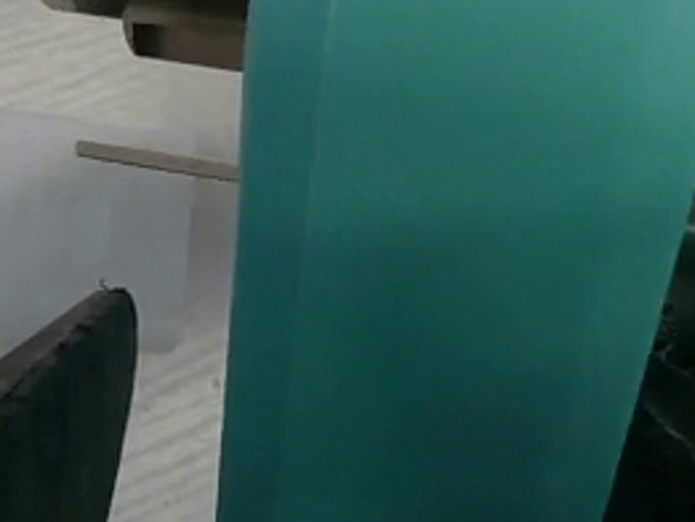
Ranking the point at [134, 326] and the point at [27, 403] by distance from the camera, which comes out farther? The point at [134, 326], it's more distant.
what depth is the point at [677, 446] at
Roughly is fine. Somewhere near 9 centimetres.
What's the distance to the point at [688, 403] from the camera position? Roughly is fine. Its depth is about 10 centimetres.
For this image, determine the depth of the point at [563, 25]. Roughly is fine. Around 7 centimetres.
In three-dimensional space, how far apart are the point at [525, 328] and the point at [134, 326]? Roughly is fine. Roughly 8 centimetres in a straight line.
The point at [27, 403] is how far from the point at [563, 25]? Roughly is fine. Looks like 6 centimetres.
